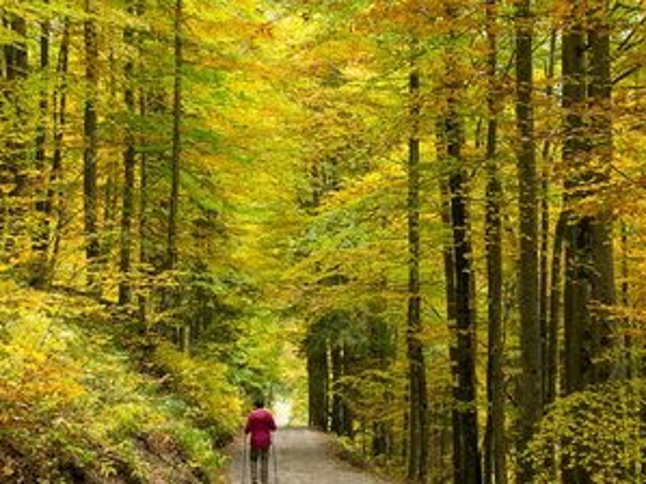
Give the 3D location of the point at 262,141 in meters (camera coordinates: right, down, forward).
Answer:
(-1.42, -2.49, 21.50)

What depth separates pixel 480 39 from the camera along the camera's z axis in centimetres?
1269

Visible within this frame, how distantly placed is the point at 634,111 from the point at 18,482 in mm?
6325

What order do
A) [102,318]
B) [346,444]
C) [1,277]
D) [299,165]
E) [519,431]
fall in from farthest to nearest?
[346,444] → [299,165] → [102,318] → [519,431] → [1,277]

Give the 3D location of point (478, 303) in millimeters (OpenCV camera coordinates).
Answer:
(3834, 1500, 20500)

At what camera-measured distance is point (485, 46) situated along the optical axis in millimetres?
11838

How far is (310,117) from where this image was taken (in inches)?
894

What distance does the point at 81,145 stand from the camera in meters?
16.8

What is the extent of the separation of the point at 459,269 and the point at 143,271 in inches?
258

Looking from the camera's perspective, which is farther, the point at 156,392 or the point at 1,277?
the point at 156,392

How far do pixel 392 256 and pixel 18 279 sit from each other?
8430mm

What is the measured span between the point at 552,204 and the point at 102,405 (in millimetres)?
8093

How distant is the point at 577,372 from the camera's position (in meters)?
12.8

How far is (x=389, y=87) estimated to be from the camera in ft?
50.9

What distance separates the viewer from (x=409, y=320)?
20.4 metres

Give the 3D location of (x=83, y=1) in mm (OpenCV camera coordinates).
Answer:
(-3969, -4056, 14920)

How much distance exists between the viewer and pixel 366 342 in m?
25.4

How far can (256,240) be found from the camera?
81.8ft

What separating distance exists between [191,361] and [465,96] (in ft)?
35.2

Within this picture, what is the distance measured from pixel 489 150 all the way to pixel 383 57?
2.68 meters

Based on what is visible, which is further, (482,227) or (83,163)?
(83,163)

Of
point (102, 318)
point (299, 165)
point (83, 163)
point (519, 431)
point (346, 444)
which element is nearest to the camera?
point (519, 431)
